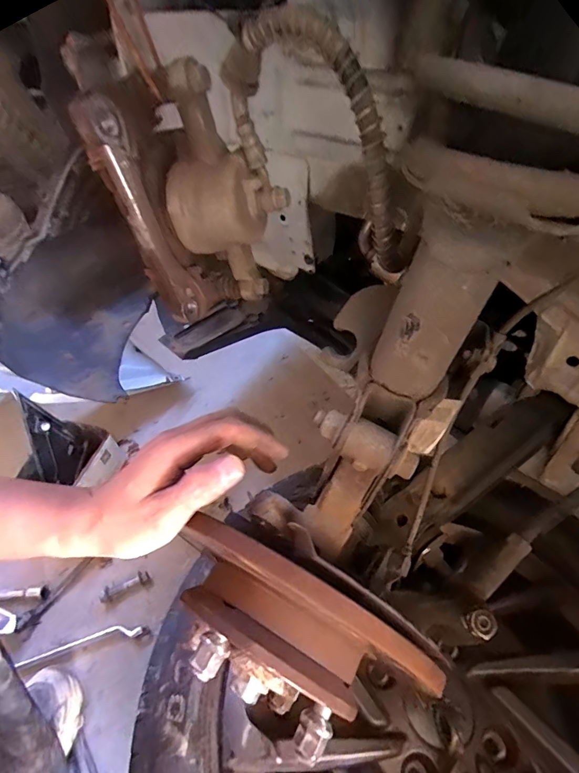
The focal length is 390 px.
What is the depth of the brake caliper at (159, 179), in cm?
31.8
